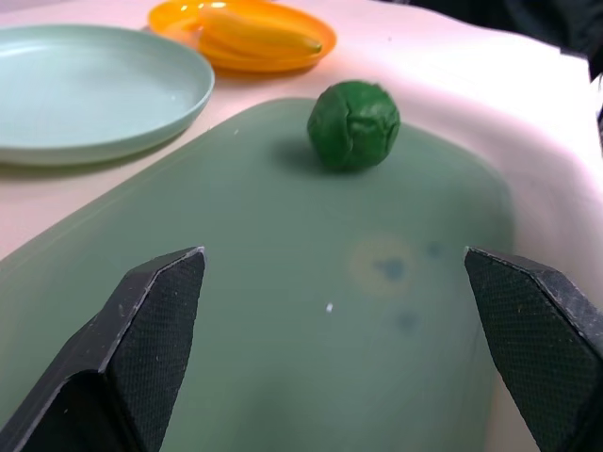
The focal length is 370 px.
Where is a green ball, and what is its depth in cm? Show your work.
Position in the image: (354, 118)
Edges: (307, 125), (399, 125)
Apparent size = 399 − 307 = 92 px
Physical size ≈ 5.7 cm
Depth = focal length × physical size / apparent size = 370 × 5.7 / 92 = 22.9 cm
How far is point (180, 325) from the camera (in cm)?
8.2
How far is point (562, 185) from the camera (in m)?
0.283
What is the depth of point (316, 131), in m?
0.232
